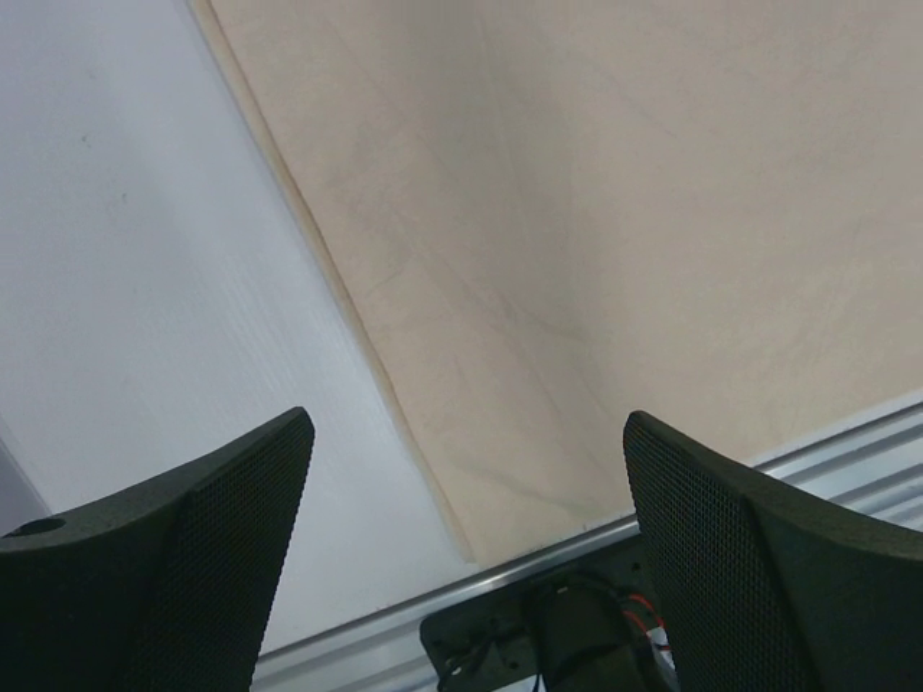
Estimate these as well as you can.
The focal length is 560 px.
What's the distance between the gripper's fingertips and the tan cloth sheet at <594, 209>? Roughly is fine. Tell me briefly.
Roughly 20 centimeters.

